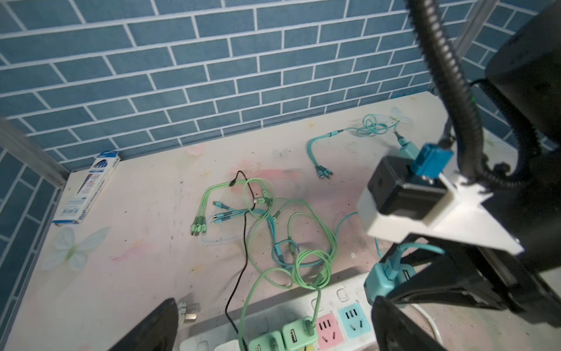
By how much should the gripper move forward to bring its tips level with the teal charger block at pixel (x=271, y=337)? 75 mm
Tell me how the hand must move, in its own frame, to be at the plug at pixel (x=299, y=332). 33 mm right, 158 mm down, 79 mm forward
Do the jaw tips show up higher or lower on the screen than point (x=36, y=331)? Higher
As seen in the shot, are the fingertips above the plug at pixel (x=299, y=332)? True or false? True
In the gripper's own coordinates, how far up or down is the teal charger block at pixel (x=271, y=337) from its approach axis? 159 mm down
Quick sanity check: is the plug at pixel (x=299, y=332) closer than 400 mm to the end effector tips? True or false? True
